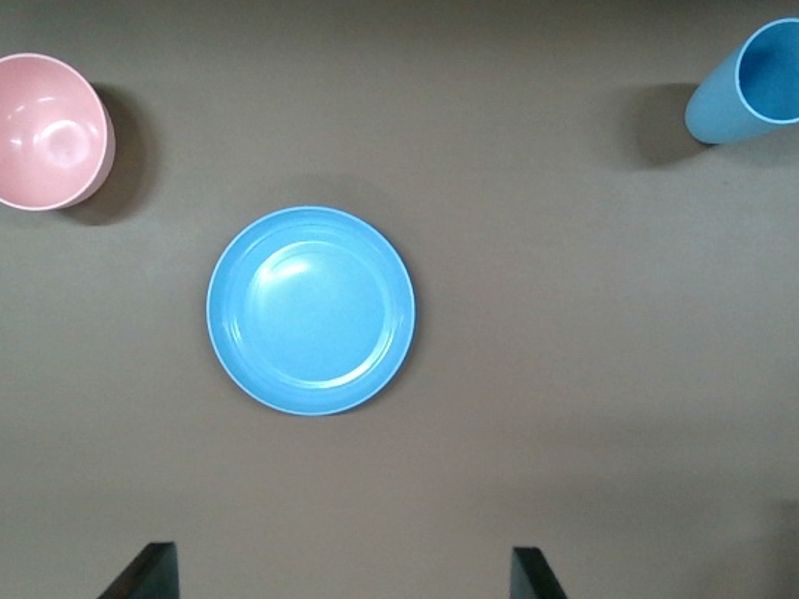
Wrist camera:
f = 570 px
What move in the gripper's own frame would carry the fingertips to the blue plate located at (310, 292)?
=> Left by 5.9 cm / up by 7.4 cm / forward by 40.0 cm.
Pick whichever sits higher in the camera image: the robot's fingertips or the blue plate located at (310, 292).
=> The blue plate located at (310, 292).
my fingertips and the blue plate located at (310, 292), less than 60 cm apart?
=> Yes.
